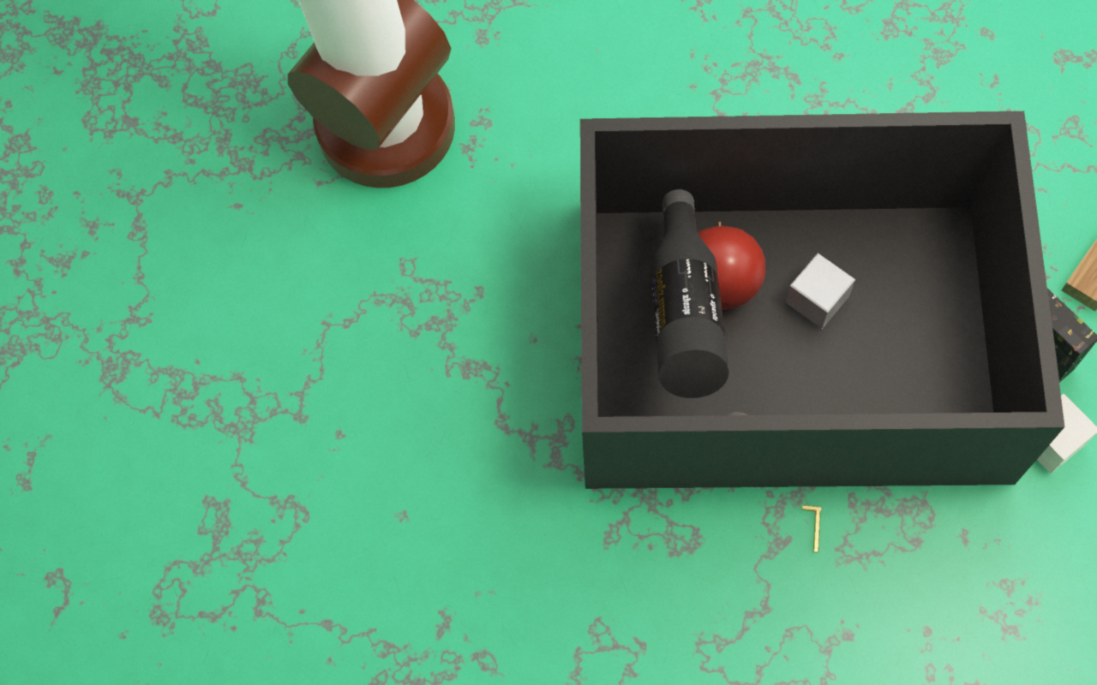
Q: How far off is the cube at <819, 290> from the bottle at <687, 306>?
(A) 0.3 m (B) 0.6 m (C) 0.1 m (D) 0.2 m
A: (D) 0.2 m
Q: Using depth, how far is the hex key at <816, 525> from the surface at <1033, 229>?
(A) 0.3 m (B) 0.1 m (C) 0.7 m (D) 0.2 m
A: (A) 0.3 m
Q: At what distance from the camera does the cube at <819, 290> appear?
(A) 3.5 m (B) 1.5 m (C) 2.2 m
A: (B) 1.5 m
